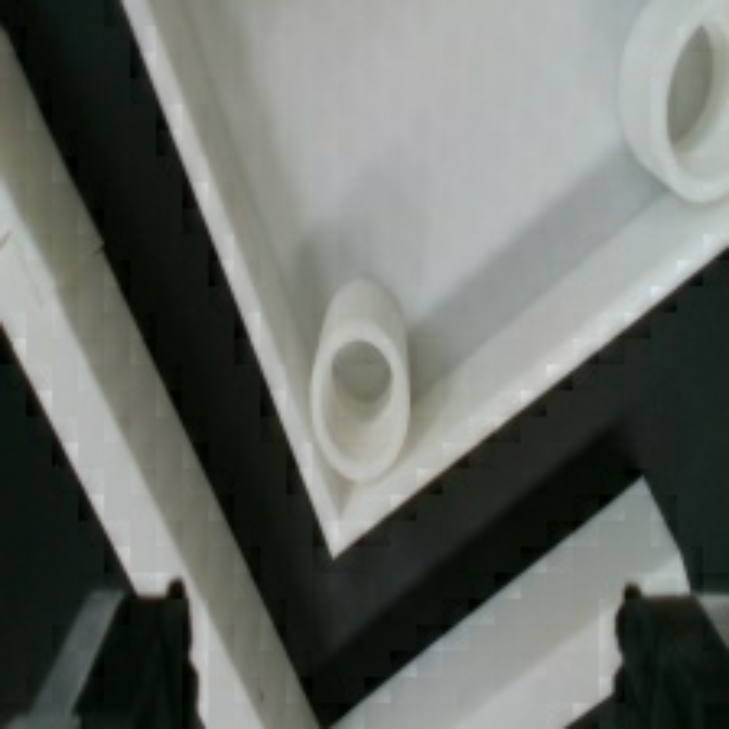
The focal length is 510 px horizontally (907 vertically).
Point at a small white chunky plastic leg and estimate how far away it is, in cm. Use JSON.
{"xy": [359, 379], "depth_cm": 19.6}
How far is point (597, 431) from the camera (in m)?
0.196
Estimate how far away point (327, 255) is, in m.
0.187
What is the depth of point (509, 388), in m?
0.168
